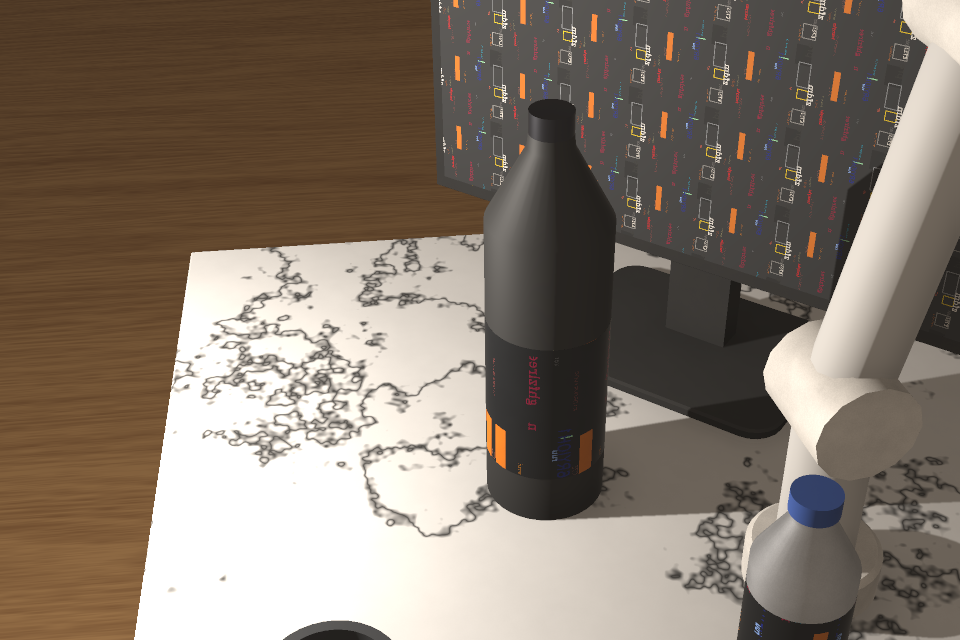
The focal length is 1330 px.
[request] What's the depth to the point at (694, 239)?
[reply] 108.2 cm
[request] How do the point at (737, 402) and the bottle @ (802, 570) compare, which is closer to the camera?
[reply] the bottle @ (802, 570)
[request] Relative to the camera, is the monitor @ (697, 163) nearer than the point at (4, 131)?
[reply] yep
[request] Which is farther out, the point at (245, 623) or the point at (665, 357)?
[reply] the point at (665, 357)
